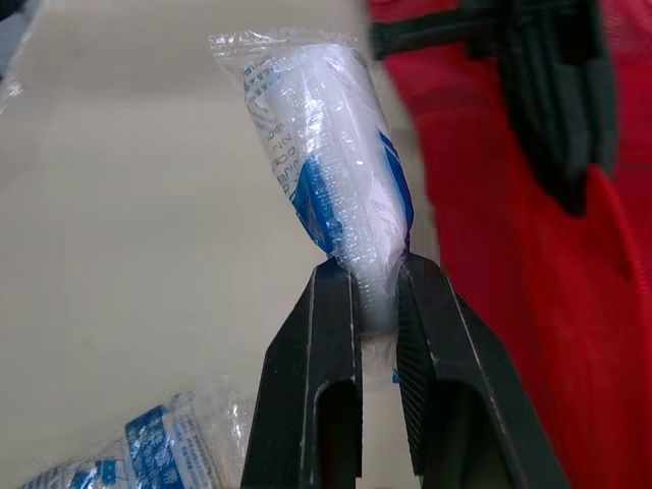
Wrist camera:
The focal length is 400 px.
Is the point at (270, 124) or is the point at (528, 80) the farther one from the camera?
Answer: point at (528, 80)
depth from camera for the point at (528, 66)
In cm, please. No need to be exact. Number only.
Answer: 15
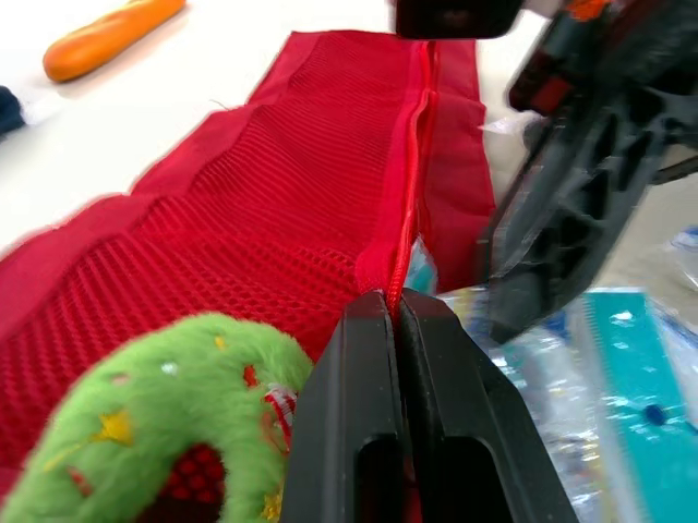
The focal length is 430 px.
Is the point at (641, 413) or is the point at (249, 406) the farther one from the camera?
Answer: point at (641, 413)
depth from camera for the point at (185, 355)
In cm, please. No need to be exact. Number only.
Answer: 8
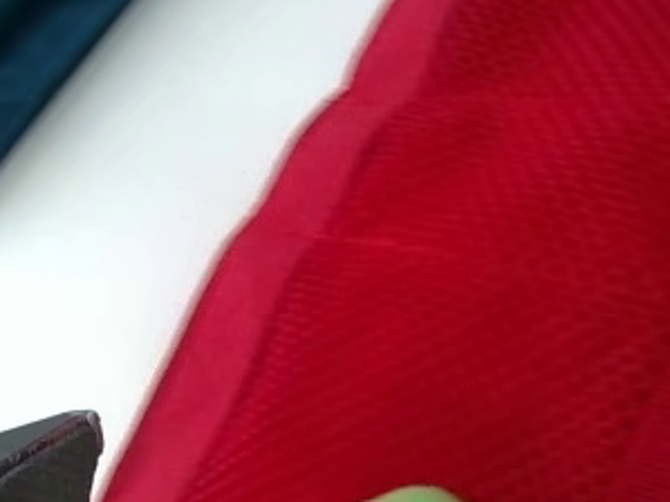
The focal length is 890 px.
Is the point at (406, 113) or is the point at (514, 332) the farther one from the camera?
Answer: point at (406, 113)
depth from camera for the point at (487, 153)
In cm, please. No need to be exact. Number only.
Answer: 20
